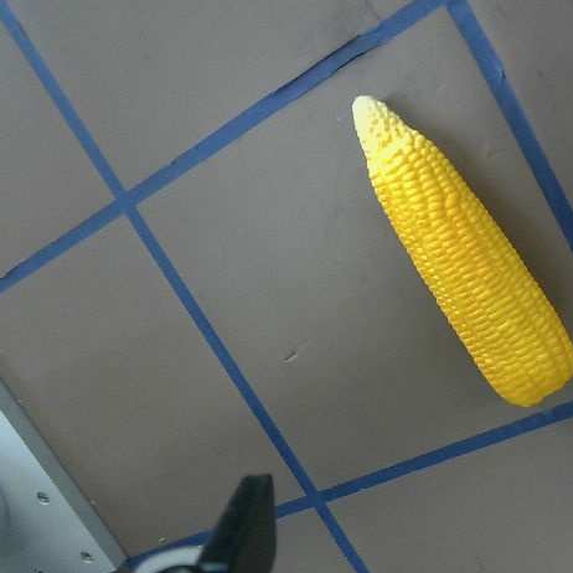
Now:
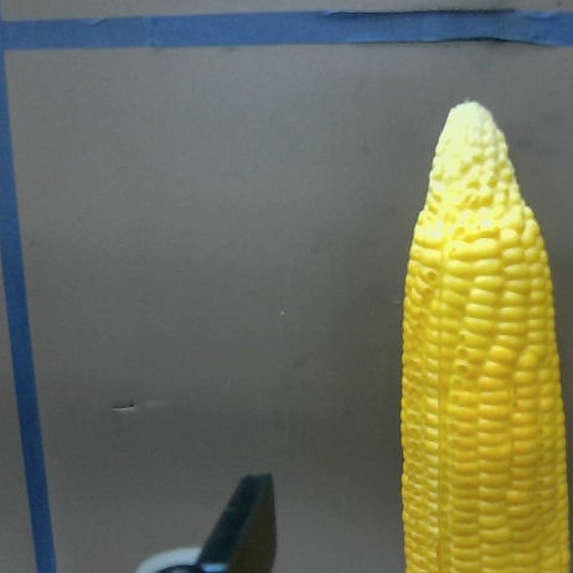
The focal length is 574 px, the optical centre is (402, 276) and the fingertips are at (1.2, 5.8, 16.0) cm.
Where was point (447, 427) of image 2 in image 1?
[431, 257]
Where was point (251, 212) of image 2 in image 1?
[291, 214]
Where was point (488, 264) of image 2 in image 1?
[404, 168]
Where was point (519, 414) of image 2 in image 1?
[460, 230]
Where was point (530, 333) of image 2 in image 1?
[444, 189]
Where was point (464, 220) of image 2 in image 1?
[383, 154]
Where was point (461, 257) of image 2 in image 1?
[390, 172]
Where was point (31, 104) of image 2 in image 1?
[158, 226]
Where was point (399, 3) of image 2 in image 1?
[303, 66]
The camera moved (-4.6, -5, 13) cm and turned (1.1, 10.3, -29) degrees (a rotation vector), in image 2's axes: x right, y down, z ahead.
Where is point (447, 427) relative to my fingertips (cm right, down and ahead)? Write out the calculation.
In image 1: (431, 257)
Lens distortion: small
With the camera's turn undone = (431, 257) rotated by (-1.1, -10.3, 29) degrees = (335, 258)
Shift in y = 258 - 427 = -169 px
Pixels from centre = 258 - 276 = -18 px
Depth = (focal length · move down - pixels from centre · move ahead) / shift = (574 · (-5) - (-18) · 13) / (-169) = (-2870 - (-234)) / (-169) = -2636 / (-169) = 15.6 cm
Right of the camera = (x - centre x) · depth / focal length = (447 - 402) · 15.6 / 574 = 1.2 cm
Down from the camera = (y - centre y) · depth / focal length = (427 - 276) · 15.6 / 574 = 4.1 cm
Offset = (right, down, depth) - fingertips = (1.2, 4.1, 15.6) - (1.2, 5.8, 16.0) = (0.0, -1.7, -0.4) cm
Is that point where the fingertips would close? maybe
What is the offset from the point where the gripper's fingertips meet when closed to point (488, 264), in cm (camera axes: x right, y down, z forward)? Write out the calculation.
In image 1: (404, 168)
Lens distortion: small
With the camera's turn undone = (404, 168) rotated by (-1.1, -10.3, 29) degrees = (354, 167)
Shift in x = 354 - 488 = -134 px
Pixels from centre = 354 - 402 = -48 px
Depth = (focal length · move right - pixels from centre · move ahead) / shift = (574 · (-4.6) - (-48) · 13) / (-134) = (-2640.4 - (-624)) / (-134) = -2016.4 / (-134) = 15.0 cm
Right of the camera = (x - centre x) · depth / focal length = (488 - 402) · 15.0 / 574 = 2.2 cm
Down from the camera = (y - centre y) · depth / focal length = (264 - 276) · 15.0 / 574 = -0.3 cm
Offset = (right, down, depth) - fingertips = (2.2, -0.3, 15.0) - (1.2, 5.8, 16.0) = (1.0, -6.1, -1.0) cm
Is that point where the fingertips would close? no
